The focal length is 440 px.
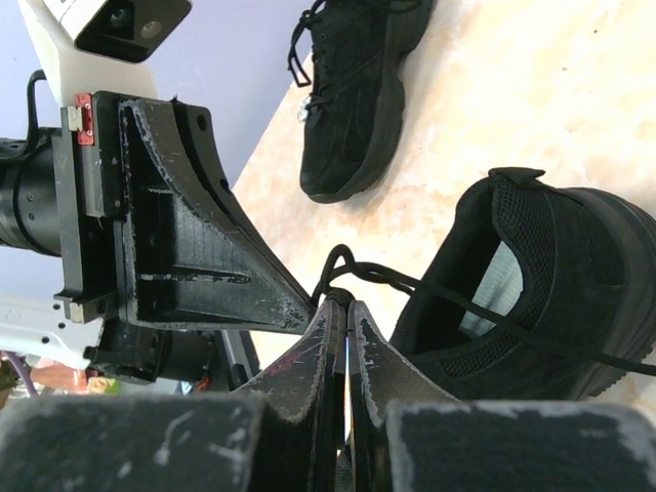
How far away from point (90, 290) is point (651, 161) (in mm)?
301

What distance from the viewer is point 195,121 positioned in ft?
0.70

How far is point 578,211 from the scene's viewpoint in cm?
19.2

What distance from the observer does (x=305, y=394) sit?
7.4cm

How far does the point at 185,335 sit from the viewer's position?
1.890ft

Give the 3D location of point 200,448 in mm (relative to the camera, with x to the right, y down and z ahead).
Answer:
(-9, 14, 31)

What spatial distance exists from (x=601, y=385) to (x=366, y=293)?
0.714 feet

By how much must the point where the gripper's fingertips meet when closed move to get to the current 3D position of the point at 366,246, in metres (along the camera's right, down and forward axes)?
(0.031, -0.021, 0.278)

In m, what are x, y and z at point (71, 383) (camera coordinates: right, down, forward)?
(-0.384, 0.207, 0.685)

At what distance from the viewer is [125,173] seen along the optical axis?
19.2 centimetres

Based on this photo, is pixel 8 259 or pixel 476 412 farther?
pixel 8 259

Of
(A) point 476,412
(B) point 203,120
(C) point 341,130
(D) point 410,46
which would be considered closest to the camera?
(A) point 476,412

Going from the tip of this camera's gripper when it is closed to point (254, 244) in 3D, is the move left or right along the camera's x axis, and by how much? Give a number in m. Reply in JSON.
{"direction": "left", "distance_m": 0.040}

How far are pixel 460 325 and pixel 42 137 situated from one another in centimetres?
23.1

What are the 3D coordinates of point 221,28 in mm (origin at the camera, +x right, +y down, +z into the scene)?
(-160, -332, 686)

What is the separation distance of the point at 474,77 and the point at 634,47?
5.18 inches

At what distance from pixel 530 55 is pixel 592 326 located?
24.5 centimetres

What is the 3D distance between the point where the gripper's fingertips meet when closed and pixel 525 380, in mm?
98

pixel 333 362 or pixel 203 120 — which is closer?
pixel 333 362

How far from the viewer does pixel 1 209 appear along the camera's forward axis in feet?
0.71

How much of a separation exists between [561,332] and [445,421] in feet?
0.59

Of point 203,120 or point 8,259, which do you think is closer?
point 203,120

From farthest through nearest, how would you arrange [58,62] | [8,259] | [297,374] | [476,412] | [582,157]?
1. [8,259]
2. [582,157]
3. [58,62]
4. [297,374]
5. [476,412]

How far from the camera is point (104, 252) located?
203mm

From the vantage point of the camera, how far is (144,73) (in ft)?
0.73

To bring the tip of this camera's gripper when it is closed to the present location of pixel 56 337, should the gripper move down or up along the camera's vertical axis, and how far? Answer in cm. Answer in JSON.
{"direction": "down", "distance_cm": 7.4}

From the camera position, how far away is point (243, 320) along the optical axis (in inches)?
8.19
